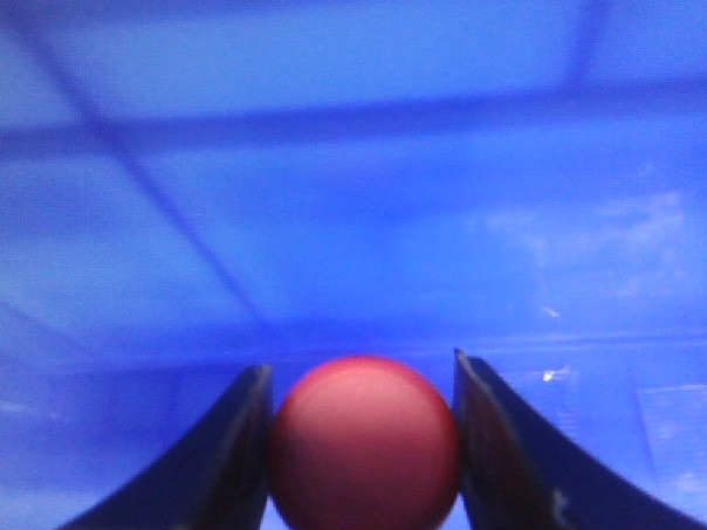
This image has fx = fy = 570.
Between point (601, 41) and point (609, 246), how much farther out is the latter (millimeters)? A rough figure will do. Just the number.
51

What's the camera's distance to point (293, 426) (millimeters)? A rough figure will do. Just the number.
104

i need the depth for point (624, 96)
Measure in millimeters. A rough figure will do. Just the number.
85

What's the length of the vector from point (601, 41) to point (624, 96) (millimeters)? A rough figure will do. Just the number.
13

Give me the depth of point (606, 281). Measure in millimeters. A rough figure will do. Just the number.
144

